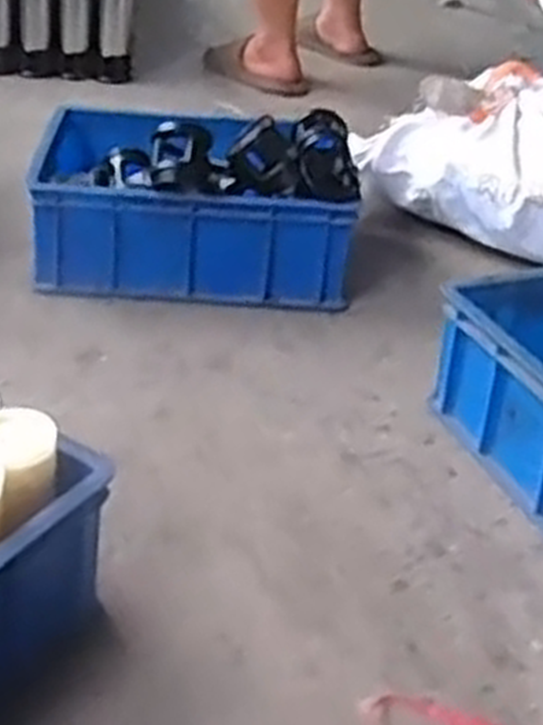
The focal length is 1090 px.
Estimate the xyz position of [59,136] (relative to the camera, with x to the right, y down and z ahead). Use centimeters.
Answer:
(-28.6, -30.4, 144.0)

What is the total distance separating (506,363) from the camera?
1.04 metres

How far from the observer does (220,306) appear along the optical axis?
1360mm

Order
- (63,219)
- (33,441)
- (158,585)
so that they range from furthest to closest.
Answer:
(63,219)
(158,585)
(33,441)

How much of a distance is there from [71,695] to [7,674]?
0.05 m

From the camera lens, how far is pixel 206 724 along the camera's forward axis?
828 millimetres

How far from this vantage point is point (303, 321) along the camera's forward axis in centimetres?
134.8

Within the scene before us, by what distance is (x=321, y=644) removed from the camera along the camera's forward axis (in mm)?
911

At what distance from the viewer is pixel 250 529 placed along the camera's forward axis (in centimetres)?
100.3

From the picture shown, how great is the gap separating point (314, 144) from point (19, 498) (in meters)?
0.75

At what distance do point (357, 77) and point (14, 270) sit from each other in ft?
3.50

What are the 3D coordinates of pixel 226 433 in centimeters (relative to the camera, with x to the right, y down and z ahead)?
(-4.5, 6.9, 111.2)

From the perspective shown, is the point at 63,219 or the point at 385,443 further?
the point at 63,219

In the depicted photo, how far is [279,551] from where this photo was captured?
0.99 metres

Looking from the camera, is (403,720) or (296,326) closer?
(403,720)

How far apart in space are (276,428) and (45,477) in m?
0.36

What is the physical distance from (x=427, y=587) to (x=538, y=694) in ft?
0.42

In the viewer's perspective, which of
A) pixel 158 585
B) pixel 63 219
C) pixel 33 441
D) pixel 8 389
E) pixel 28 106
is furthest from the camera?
pixel 28 106

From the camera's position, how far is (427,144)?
1533mm

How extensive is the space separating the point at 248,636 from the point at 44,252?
0.60m

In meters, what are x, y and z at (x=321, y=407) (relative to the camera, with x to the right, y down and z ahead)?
(0.052, 0.045, 1.171)

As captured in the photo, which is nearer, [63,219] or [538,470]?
[538,470]

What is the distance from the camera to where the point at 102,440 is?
1.09 m
